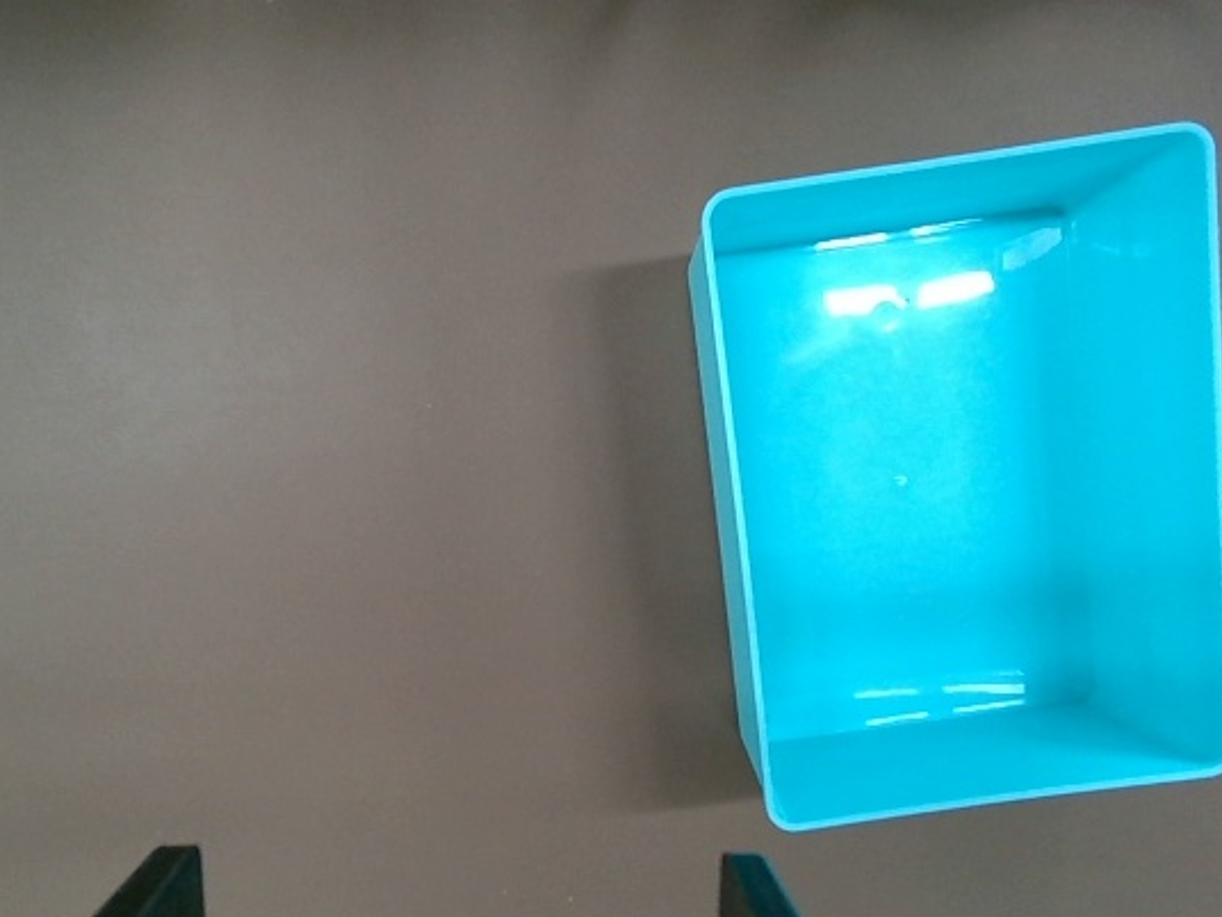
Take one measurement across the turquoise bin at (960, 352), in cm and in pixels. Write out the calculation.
True size ≈ 31.8 cm
Opposite edges: (945, 159), (1017, 796)
Size in the image = sqrt((1017 - 945)^2 + (796 - 159)^2) = 641 px
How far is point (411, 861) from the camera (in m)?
0.561
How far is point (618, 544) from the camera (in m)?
0.534
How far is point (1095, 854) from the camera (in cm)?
55.3
